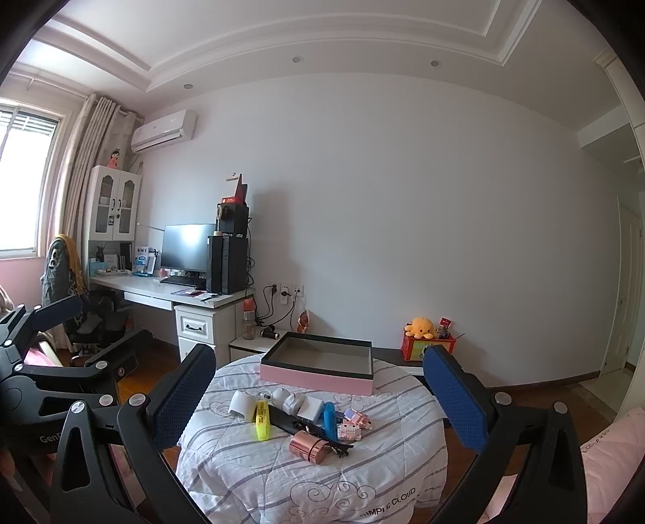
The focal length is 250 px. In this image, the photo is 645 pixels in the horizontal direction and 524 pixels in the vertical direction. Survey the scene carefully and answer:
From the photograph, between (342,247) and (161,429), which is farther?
(342,247)

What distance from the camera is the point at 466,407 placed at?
0.071m

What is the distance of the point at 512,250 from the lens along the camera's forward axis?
1412 millimetres

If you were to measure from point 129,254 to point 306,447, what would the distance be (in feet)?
8.383

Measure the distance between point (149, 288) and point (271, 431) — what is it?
152.9cm

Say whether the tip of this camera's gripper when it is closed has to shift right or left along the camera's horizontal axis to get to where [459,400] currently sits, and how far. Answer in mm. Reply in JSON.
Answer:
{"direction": "right", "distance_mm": 54}

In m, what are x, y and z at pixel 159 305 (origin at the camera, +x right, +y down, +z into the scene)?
(-0.995, 0.183, 1.330)

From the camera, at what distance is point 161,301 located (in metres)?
1.319

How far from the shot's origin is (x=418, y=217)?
1.541m

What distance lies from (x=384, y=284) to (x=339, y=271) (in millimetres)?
315

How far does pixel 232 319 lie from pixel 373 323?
0.925m

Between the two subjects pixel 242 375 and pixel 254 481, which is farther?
pixel 242 375

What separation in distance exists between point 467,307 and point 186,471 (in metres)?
1.774

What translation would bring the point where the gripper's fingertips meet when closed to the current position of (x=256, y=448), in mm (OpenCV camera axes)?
(-102, 248, 202)

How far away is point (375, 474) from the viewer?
11.23 inches

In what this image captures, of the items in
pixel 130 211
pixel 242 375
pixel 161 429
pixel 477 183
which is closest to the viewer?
pixel 161 429

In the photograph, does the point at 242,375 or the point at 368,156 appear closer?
the point at 242,375

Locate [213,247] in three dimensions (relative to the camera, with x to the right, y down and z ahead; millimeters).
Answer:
(-642, -177, 1440)

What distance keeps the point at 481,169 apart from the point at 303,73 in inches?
64.07

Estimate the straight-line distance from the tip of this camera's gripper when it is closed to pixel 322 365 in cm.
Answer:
59.4

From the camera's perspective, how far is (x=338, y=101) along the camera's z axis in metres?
1.581

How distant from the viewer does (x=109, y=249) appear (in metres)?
1.809

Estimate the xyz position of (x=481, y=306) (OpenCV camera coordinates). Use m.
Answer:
(1.174, 0.219, 1.487)

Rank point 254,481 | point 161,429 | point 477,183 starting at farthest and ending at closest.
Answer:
1. point 477,183
2. point 254,481
3. point 161,429

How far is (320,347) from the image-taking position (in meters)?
0.780

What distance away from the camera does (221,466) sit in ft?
0.931

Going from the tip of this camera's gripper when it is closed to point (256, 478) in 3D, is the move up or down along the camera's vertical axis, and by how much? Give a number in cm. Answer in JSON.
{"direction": "down", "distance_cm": 26.5}
